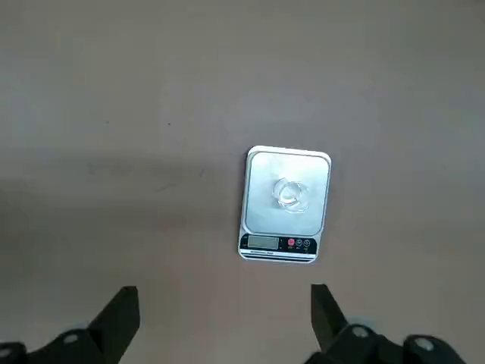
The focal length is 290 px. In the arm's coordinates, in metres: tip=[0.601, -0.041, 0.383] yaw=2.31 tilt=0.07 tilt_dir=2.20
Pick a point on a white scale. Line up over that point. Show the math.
White scale: at (286, 180)
Where the gripper would land: (225, 188)
Gap right in the image ≈ 0.104 m
Gap up in the image ≈ 0.018 m
Image right, in the arm's axes = (cos(yaw), sin(yaw)) = (cos(2.31), sin(2.31)) = (-0.674, 0.739)
Image up, in the arm's axes = (-sin(yaw), cos(yaw)) = (-0.739, -0.674)
Move = gap right * image right + gap up * image up = 0.104 * (-0.674, 0.739) + 0.018 * (-0.739, -0.674) = (-0.083, 0.065) m
Target = tip + move = (0.601, -0.041) + (-0.083, 0.065) = (0.518, 0.024) m
Distance to move = sqrt((-0.083)^2 + 0.065^2) = 0.105 m
Already lined up (within 0.02 m)? 0.105 >= 0.02, so no
